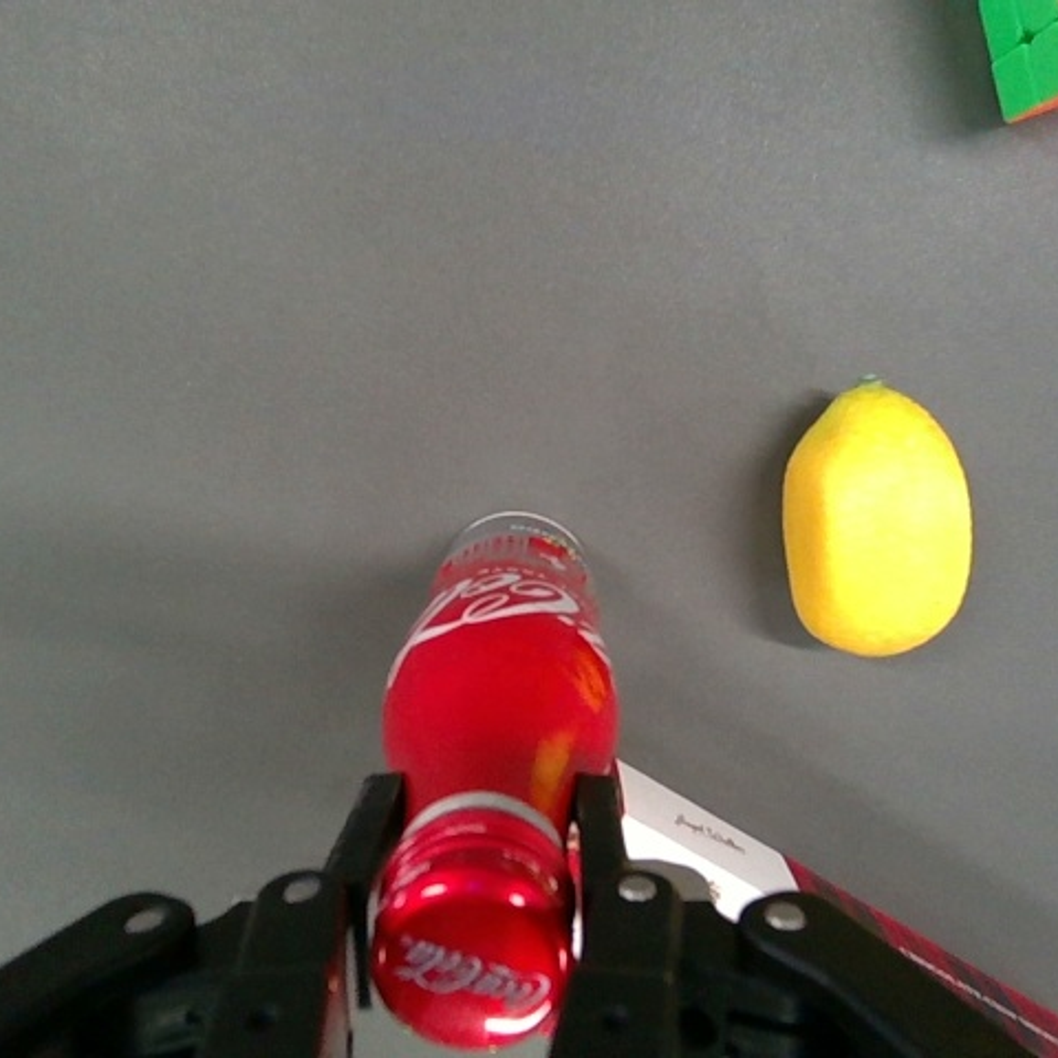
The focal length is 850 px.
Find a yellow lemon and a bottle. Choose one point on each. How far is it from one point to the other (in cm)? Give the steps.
Yellow lemon: pixel (878, 521), depth: about 24.1 cm
Bottle: pixel (497, 662), depth: about 16.7 cm
Difference across the image: about 10.9 cm
Depth difference = 24.1 - 16.7 = 7.4 cm
Straight-line distance = sqrt(difference across the image^2 + depth difference^2) = sqrt(10.9^2 + 7.4^2) = 13.2 cm
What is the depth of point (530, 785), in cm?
14.3
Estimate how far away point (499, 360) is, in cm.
27.6
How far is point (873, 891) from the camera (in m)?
0.32
